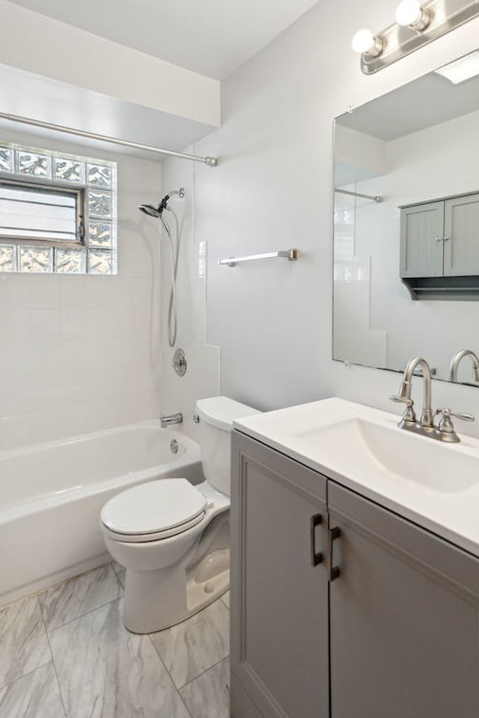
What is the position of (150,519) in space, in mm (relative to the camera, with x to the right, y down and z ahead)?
(-351, 623, 1618)

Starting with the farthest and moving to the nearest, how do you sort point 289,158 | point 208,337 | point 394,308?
1. point 208,337
2. point 289,158
3. point 394,308

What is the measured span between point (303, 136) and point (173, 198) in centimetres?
121

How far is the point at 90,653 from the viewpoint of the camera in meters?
1.57

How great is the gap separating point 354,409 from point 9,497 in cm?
203

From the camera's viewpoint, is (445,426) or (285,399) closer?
(445,426)

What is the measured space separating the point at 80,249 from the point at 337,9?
1.86m

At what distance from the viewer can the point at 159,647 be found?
5.28 ft

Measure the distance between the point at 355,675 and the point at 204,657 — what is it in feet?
2.91

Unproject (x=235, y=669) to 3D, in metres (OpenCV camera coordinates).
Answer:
(-0.01, 0.94, 1.28)

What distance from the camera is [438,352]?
1259 millimetres

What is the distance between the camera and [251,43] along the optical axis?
179cm

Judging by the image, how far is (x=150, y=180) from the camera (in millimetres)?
2744

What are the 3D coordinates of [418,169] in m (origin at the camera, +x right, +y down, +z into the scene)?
(0.56, -0.60, 1.27)

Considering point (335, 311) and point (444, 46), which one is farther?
point (335, 311)

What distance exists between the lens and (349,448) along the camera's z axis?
4.20 feet

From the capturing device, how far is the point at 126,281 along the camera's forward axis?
2736 millimetres

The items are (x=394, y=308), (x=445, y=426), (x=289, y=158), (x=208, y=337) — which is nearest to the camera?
(x=445, y=426)

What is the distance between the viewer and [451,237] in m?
1.21

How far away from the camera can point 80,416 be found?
2643 mm

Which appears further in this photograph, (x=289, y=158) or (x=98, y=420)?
(x=98, y=420)

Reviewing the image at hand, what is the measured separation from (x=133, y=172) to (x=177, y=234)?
56 cm

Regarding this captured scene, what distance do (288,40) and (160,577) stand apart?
2.29 meters
